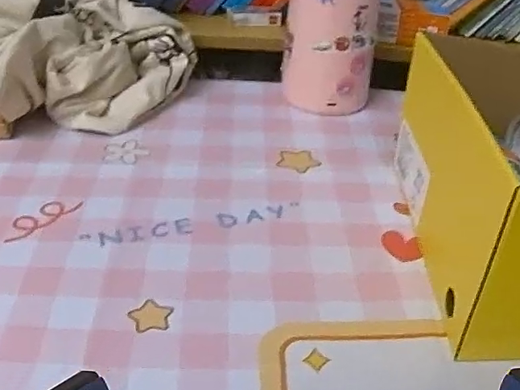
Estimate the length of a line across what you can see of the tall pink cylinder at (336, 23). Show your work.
Real span ≈ 8.1 cm
Edge pixels: (286, 18), (376, 27)
Span in pixels = √((376 - 286)² + (27 - 18)²) = 90 px
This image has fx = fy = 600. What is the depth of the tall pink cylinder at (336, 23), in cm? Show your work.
Depth = focal length × real span / span in pixels = 600 × 8.1 / 90 = 54.0 cm
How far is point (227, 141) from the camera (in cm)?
50.2
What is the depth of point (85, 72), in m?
0.479
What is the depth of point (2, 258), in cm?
35.9
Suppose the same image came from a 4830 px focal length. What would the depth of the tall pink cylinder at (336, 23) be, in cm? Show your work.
Depth = focal length × real span / span in pixels = 4830 × 8.1 / 90 = 434.7 cm
